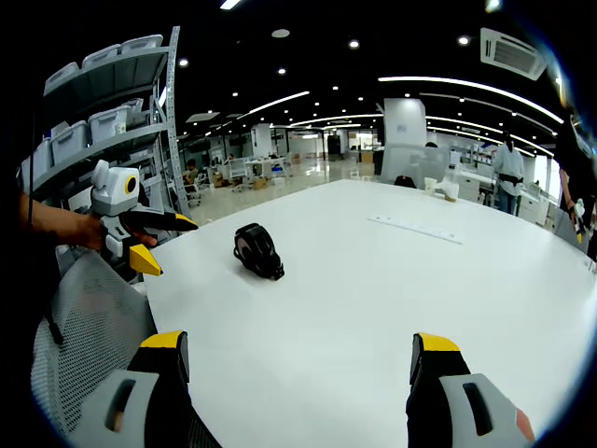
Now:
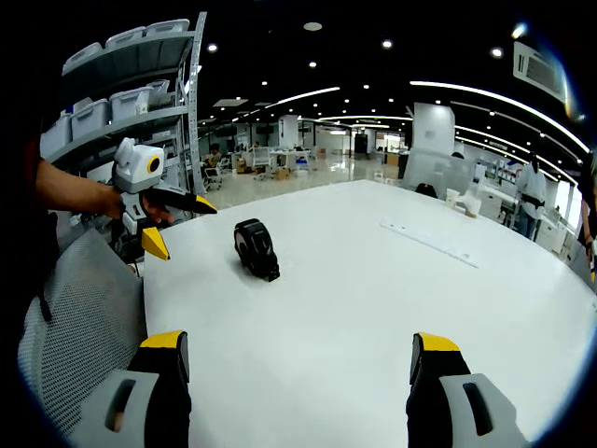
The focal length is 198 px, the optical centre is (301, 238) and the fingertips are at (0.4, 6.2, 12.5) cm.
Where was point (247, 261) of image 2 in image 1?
[252, 264]
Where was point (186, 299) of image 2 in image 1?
[191, 308]
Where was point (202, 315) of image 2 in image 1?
[207, 322]
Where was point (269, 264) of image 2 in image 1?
[272, 264]
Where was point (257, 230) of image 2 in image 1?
[259, 233]
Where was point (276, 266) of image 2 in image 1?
[280, 265]
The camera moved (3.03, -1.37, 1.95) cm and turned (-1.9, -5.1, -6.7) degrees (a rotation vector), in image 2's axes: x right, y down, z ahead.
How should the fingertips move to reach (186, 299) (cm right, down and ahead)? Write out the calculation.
In image 1: (191, 308)
Lens distortion: too large to triangulate
Depth ≈ 27.3 cm
Right of the camera ≈ -18.8 cm
Down from the camera ≈ 9.8 cm
Offset = (right, down, depth) - fingertips = (-18.8, 9.8, 27.3) - (0.4, 6.2, 12.5) = (-19.2, 3.6, 14.8) cm
Would the fingertips close on that exact spot? no
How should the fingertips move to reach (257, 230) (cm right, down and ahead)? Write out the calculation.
In image 1: (259, 233)
Lens distortion: small
Without the rotation = (259, 233) rotated by (1.9, 5.1, 6.7) degrees = (278, 223)
Parallax in x = 278 - 257 = 21 px
Pixels from centre = 278 - 301 = -23 px
Depth = (focal length * move right - pixels from centre * move ahead) / parallax = (198 * 3.03 - (-23) * 1.95) / 21 = (599.94 - (-44.85)) / 21 = 644.79 / 21 = 30.7 cm
Right of the camera ≈ -6.9 cm
Down from the camera ≈ -1.4 cm
Offset = (right, down, depth) - fingertips = (-6.9, -1.4, 30.7) - (0.4, 6.2, 12.5) = (-7.3, -7.6, 18.2) cm
Would the fingertips close on that exact spot? no
